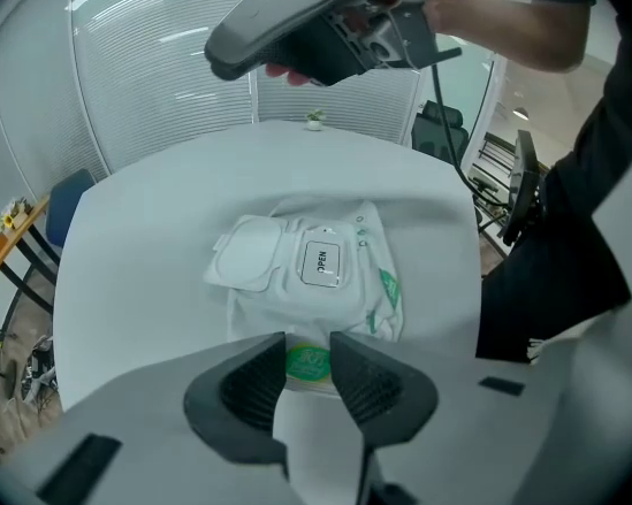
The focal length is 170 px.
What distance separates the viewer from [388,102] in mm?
953

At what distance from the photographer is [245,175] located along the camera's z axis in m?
0.337

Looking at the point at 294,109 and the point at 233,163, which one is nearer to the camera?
the point at 233,163

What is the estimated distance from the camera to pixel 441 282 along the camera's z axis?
18.7cm

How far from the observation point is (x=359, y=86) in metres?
0.842

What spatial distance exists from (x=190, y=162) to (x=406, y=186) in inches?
22.90

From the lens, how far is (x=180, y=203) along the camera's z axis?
0.265m

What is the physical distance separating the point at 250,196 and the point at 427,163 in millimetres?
560

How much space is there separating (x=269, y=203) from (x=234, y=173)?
163mm

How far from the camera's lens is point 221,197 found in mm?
279

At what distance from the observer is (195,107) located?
0.687 metres

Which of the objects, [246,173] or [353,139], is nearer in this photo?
[246,173]

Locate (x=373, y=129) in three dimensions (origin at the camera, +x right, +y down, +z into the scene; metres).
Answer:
(0.433, -0.909, 1.089)

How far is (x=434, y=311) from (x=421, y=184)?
323 mm

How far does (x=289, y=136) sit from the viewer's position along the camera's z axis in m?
0.571

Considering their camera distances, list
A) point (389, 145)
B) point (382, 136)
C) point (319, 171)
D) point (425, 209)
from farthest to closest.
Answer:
point (382, 136)
point (389, 145)
point (319, 171)
point (425, 209)

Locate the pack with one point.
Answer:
(337, 289)

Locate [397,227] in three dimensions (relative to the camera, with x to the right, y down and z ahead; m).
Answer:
(0.124, -0.038, 0.249)
